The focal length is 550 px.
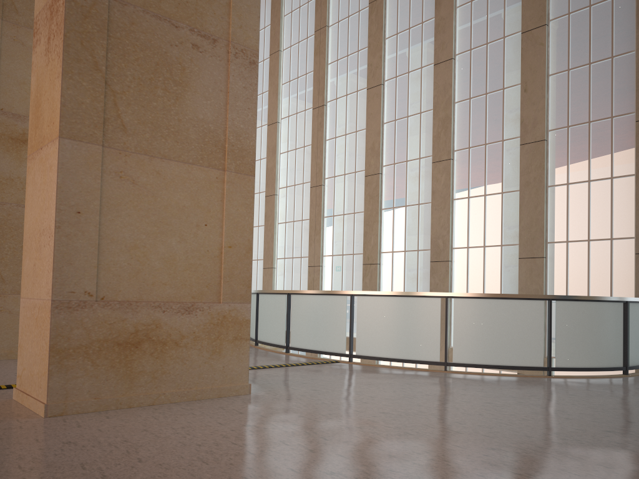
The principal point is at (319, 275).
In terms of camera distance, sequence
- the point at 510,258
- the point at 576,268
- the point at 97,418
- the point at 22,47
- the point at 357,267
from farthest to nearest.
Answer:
1. the point at 357,267
2. the point at 510,258
3. the point at 576,268
4. the point at 22,47
5. the point at 97,418

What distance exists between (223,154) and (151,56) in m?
1.71

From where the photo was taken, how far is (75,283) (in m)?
7.11

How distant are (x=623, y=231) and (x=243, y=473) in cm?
1359

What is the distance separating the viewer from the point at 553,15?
54.3 ft

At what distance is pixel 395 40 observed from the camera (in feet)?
69.6

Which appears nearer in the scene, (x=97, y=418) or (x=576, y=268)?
(x=97, y=418)

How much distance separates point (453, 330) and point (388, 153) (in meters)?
10.7

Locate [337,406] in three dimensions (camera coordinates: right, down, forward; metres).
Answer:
(0.26, 1.90, 8.04)

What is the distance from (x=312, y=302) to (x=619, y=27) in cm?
1128

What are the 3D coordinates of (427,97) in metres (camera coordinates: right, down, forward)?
(3.89, -6.44, 19.96)

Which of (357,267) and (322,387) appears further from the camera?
(357,267)

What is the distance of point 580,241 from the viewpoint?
51.2 feet

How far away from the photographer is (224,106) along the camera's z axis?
8670 mm

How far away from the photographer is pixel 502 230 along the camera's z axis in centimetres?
1743

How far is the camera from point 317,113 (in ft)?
79.6

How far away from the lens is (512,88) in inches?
687

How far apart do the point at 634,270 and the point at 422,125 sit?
29.2ft

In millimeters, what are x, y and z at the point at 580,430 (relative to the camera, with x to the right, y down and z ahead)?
(3269, 1938, 6928)

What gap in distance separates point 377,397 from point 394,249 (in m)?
12.4

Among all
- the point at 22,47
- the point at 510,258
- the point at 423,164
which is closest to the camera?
the point at 22,47

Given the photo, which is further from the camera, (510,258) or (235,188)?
(510,258)

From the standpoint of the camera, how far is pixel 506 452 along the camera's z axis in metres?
5.80
